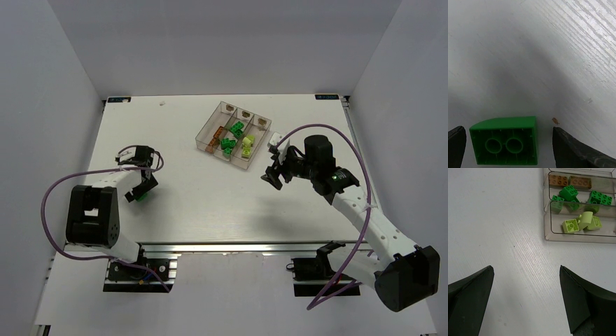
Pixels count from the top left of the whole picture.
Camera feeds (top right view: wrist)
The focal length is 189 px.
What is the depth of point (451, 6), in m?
0.132
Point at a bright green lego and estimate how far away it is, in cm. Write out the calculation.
Pixel: (505, 141)
Edges: (502, 118), (504, 164)
Apparent span = sqrt((504 - 502)^2 + (164 - 118)^2) = 46 px
Real span ≈ 3.5 cm
Depth = focal length * real span / apparent span = 189 * 3.5 / 46 = 14.4 cm
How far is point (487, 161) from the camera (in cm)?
14.4
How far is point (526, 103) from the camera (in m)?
0.147
